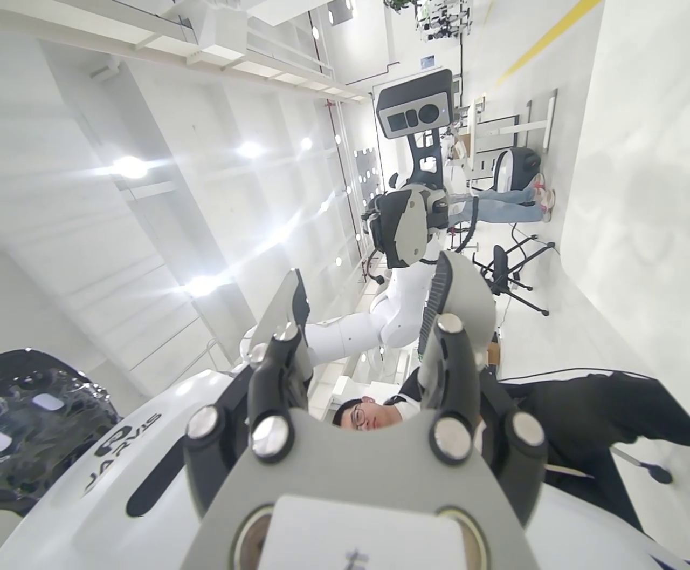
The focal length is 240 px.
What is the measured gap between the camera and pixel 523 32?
271.5cm

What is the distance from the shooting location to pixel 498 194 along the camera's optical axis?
2.446 metres

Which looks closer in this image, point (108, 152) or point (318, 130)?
point (108, 152)

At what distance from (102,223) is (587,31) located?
5.052 m

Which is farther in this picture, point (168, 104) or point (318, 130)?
point (318, 130)

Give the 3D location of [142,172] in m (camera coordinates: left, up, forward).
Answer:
(3.058, 1.277, 3.285)

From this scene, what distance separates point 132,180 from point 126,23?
185.0 centimetres

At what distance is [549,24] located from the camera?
212.6 cm

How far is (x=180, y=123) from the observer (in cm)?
346.5

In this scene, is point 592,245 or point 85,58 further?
point 85,58

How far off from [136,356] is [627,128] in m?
4.724

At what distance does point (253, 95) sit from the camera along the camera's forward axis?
4.401 m

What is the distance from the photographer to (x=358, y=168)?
6.523 meters

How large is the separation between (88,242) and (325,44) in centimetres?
596.0

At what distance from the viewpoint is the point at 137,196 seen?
3219 millimetres

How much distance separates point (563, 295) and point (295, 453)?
254.4 cm

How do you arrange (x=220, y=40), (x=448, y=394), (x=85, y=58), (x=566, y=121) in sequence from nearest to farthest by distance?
(x=448, y=394), (x=566, y=121), (x=85, y=58), (x=220, y=40)

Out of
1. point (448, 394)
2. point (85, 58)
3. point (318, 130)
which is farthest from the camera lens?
point (318, 130)

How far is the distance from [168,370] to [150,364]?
25.9 cm

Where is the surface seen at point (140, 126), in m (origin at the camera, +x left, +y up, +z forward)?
(3.049, 1.892, 3.251)

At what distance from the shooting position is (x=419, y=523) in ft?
0.152

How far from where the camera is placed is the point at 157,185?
336.2cm

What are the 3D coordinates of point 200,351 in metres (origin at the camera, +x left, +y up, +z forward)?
(2.659, -1.366, 3.851)
